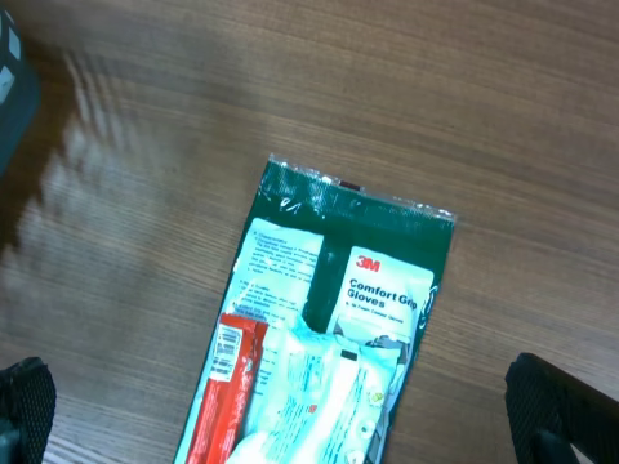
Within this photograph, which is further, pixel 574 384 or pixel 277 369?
pixel 277 369

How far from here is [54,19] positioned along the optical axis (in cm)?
31.2

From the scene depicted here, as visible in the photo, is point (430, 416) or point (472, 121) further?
point (472, 121)

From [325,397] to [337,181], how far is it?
148mm

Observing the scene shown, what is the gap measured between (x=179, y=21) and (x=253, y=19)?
57 millimetres

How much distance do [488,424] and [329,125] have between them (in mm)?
237

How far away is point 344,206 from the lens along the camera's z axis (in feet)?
0.984

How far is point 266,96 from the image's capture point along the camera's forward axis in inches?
12.40

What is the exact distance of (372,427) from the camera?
25.3 cm

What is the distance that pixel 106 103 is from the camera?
11.97 inches

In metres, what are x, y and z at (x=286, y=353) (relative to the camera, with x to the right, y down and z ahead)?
(-0.014, 0.075, 0.257)

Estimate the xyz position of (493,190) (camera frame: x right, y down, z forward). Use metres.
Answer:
(0.136, -0.031, 0.316)

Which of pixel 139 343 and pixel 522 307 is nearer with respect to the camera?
pixel 139 343

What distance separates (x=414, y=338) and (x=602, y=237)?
164mm

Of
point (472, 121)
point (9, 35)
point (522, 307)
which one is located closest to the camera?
point (9, 35)

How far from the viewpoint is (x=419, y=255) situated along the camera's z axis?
0.296 m

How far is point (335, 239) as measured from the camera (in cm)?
29.0

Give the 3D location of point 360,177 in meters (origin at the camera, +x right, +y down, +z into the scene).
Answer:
(0.037, -0.040, 0.310)

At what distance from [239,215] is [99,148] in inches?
4.49

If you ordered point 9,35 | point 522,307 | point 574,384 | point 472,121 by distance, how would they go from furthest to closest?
1. point 472,121
2. point 522,307
3. point 9,35
4. point 574,384

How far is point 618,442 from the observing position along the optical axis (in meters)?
0.067

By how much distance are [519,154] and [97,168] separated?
12.33 inches

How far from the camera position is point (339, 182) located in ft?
1.006
